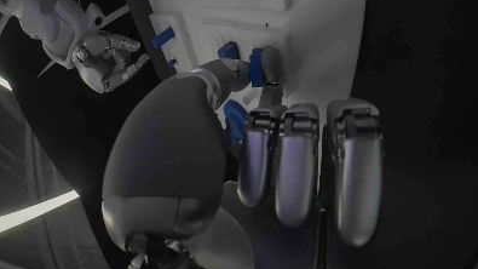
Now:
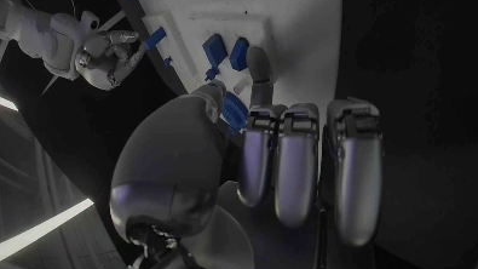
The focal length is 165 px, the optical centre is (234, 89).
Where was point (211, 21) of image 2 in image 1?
[228, 28]
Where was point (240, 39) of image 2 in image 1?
[257, 49]
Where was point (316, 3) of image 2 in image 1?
[339, 26]
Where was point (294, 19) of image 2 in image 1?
[315, 39]
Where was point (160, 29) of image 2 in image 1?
[168, 29]
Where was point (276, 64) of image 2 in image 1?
[292, 77]
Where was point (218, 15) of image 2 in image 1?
[236, 23]
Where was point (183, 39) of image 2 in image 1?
[192, 43]
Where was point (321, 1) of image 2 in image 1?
[343, 25]
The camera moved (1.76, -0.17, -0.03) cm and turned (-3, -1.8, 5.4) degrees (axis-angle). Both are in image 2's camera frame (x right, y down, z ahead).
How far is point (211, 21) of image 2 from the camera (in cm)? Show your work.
Same point in image 1: (228, 28)
Lens distortion: too large to triangulate
Depth by eye ~ 16.0 cm
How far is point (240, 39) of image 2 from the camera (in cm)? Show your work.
Same point in image 1: (257, 49)
Lens distortion: too large to triangulate
Depth by eye ~ 14.0 cm
